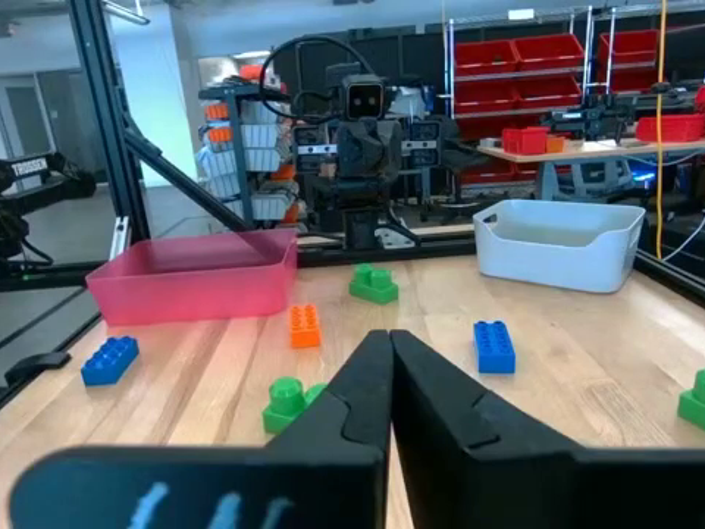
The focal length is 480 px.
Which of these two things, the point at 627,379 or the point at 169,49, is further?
the point at 169,49

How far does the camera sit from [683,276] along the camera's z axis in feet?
1.820

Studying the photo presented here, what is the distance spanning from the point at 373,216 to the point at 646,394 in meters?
0.453

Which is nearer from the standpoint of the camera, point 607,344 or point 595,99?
point 607,344

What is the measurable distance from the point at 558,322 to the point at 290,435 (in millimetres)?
510

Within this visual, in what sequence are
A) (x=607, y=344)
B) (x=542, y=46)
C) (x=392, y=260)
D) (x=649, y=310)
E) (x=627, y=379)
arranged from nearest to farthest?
(x=627, y=379), (x=607, y=344), (x=649, y=310), (x=392, y=260), (x=542, y=46)

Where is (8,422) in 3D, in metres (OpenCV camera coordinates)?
(-0.305, 0.139, 0.408)

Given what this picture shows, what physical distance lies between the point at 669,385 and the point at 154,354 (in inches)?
19.31

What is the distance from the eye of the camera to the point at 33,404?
1.421 ft

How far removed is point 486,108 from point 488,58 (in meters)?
0.386

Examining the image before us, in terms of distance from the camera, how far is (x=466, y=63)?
3.833m

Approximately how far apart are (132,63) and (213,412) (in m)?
5.060

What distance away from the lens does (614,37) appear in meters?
3.722

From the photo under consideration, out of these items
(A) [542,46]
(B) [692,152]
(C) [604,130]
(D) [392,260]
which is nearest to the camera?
(D) [392,260]

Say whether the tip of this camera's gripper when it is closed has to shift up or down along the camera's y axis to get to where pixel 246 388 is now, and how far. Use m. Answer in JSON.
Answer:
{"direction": "down", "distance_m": 0.096}

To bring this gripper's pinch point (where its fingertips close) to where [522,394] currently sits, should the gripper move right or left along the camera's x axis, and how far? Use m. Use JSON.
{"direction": "right", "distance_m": 0.132}

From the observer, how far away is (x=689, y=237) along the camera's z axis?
9.084ft

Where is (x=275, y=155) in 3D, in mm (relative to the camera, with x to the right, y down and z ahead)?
(-448, -632, 2731)

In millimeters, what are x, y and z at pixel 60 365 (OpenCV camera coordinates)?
(-314, 108, 500)

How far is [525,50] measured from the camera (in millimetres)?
3749

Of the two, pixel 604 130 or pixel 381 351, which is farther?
pixel 604 130

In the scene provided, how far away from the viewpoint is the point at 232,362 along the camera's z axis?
0.485m

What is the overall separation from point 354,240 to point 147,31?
186.70 inches

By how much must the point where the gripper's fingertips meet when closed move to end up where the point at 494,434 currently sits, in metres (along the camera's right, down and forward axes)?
(0.010, 0.003, -0.049)

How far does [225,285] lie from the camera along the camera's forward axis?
1.879 ft

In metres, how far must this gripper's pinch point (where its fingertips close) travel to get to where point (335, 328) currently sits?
0.438

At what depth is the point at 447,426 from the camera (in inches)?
2.49
